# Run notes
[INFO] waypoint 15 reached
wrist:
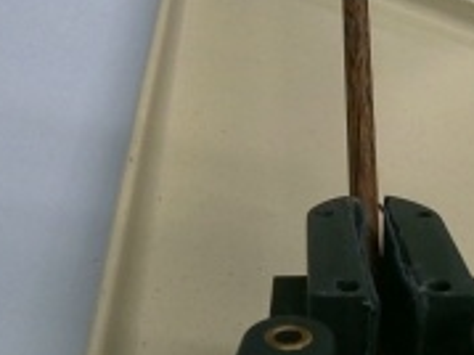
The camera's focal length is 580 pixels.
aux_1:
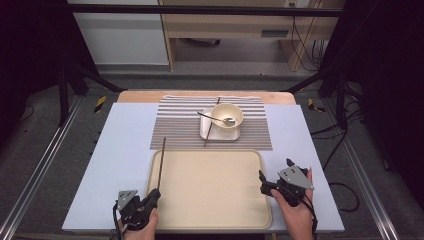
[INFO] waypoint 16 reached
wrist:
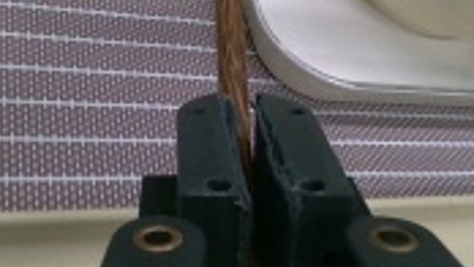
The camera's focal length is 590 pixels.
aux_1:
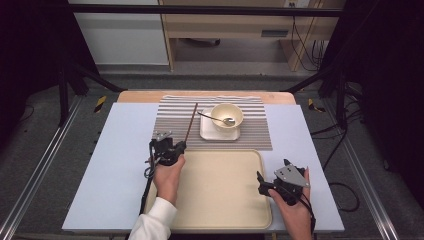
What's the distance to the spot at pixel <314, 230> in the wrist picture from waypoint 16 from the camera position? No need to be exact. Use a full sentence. The photo places the spot at pixel <314, 230> in the wrist picture from waypoint 16 at a depth of 3 inches.
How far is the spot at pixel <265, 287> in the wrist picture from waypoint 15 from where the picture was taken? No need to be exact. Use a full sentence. The distance between the lens and the spot at pixel <265, 287> in the wrist picture from waypoint 15 is 6 inches.
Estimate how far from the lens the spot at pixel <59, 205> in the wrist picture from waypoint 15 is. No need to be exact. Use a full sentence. The spot at pixel <59, 205> in the wrist picture from waypoint 15 sits 6 inches from the camera.
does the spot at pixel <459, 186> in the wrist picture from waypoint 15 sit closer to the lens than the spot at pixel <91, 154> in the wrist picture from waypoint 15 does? no
